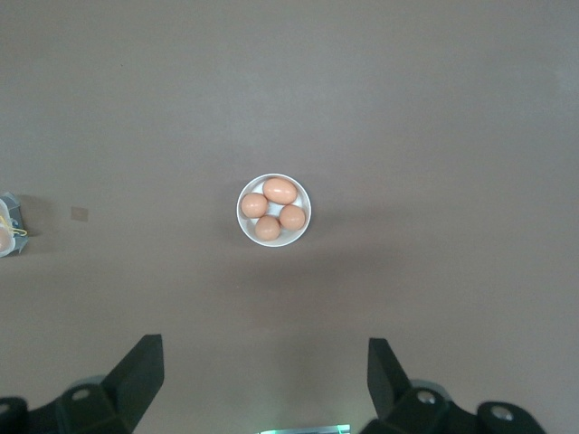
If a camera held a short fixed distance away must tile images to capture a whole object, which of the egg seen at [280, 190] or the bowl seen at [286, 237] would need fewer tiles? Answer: the egg
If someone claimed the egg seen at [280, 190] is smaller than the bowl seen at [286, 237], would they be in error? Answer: no
